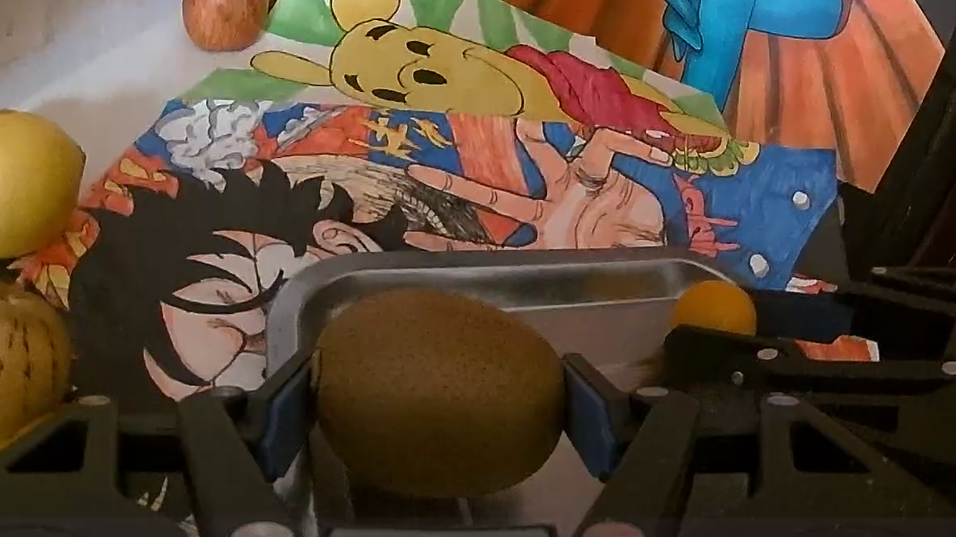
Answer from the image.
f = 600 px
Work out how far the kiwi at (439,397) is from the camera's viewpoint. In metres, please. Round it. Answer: The depth is 0.12 m.
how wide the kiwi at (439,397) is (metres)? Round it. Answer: The kiwi at (439,397): about 0.06 m.
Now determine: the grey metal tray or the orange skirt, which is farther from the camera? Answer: I'd go with the orange skirt.
